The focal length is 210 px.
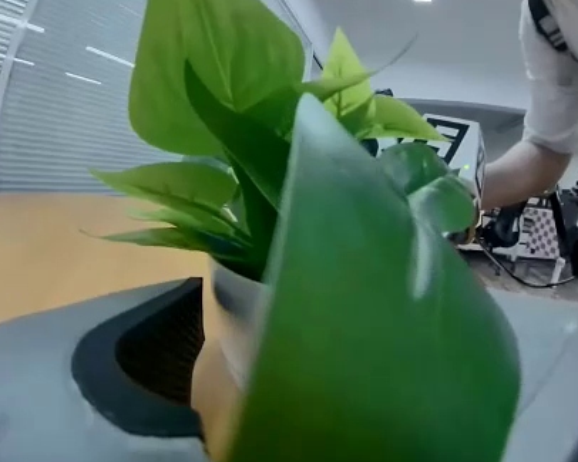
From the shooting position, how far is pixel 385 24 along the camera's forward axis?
5.897ft

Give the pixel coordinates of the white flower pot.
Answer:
[228,312]

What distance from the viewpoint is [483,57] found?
1534 millimetres

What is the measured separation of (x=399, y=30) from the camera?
5.884ft

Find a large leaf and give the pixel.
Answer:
(375,384)

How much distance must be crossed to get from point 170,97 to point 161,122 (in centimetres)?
1.3

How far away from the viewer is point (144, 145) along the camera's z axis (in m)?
0.782

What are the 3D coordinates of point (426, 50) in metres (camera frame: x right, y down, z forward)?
(1.893, -2.360, 1.906)

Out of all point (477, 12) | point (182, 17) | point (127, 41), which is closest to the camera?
point (182, 17)

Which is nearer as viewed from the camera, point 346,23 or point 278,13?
point 278,13

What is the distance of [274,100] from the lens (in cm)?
9.7

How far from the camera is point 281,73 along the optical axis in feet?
0.315

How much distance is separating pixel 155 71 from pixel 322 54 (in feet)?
9.840

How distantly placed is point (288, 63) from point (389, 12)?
3153mm

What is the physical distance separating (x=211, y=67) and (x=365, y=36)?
3.494 m

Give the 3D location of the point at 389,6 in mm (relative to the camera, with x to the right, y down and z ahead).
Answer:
(1196, -2595, 1492)

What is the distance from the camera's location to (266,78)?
3.78 inches

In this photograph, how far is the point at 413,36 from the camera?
69.55 inches

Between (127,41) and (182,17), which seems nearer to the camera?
(182,17)
